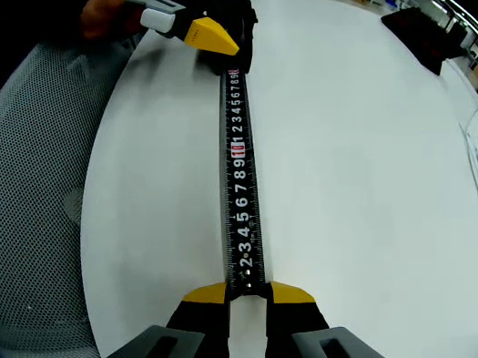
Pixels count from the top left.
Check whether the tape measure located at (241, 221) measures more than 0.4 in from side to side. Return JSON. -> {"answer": true}
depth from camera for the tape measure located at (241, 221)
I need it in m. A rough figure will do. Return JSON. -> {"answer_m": 0.12}
